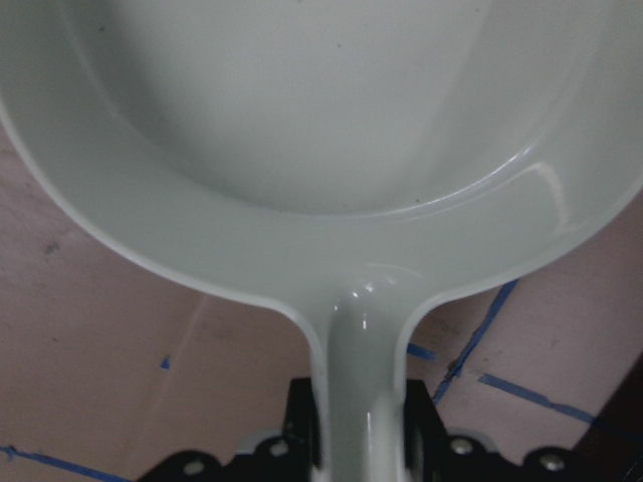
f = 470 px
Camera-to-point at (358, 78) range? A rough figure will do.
Around 184 millimeters.
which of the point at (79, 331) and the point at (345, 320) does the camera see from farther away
The point at (79, 331) is further away.
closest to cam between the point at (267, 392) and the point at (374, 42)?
I'd say the point at (374, 42).
